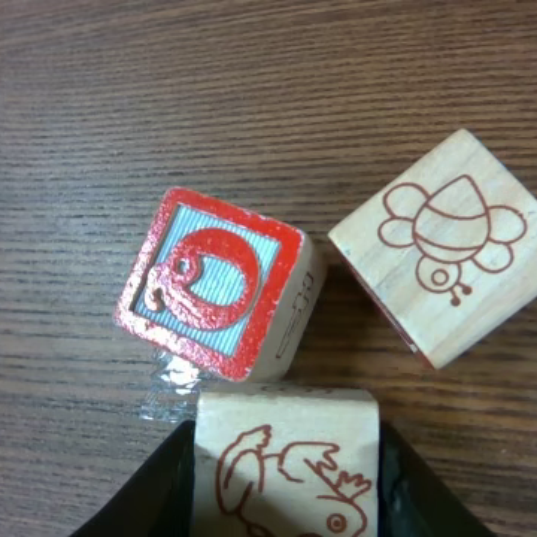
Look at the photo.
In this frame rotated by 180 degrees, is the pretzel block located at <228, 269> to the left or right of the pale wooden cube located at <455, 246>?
right

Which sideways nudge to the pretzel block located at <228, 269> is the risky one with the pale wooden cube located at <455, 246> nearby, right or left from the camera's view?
right

